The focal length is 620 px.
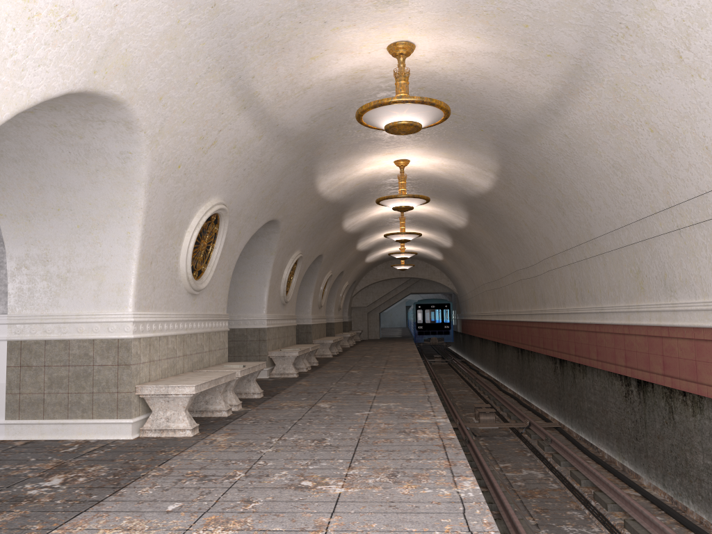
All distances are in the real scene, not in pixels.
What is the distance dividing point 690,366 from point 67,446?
6.17 metres

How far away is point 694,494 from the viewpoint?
6.53 meters

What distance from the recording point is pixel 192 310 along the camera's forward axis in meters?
7.84

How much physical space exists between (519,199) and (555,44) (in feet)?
17.6

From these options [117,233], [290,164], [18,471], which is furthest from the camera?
[290,164]

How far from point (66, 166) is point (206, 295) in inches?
120

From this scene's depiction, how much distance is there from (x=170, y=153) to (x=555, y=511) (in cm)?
579

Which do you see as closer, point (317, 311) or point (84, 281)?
point (84, 281)

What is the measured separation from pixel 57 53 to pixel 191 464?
313 cm

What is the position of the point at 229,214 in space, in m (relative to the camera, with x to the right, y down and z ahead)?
(-1.72, -0.71, 8.38)

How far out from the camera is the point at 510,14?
221 inches

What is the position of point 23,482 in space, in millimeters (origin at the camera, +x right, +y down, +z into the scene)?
(-2371, 1542, 4404)

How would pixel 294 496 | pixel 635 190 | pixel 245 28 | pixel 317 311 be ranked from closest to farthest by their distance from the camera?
pixel 294 496
pixel 245 28
pixel 635 190
pixel 317 311

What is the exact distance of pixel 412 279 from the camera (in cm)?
3205

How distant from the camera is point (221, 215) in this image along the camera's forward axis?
791cm

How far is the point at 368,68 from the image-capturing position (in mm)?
7064

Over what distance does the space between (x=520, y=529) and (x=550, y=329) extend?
7248mm

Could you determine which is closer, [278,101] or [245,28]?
[245,28]

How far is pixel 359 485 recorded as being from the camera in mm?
4156

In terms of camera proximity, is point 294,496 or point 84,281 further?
point 84,281

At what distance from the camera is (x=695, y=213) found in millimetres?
5823

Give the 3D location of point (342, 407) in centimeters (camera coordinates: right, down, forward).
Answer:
(-17, 178, 785)

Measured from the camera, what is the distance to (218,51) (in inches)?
211
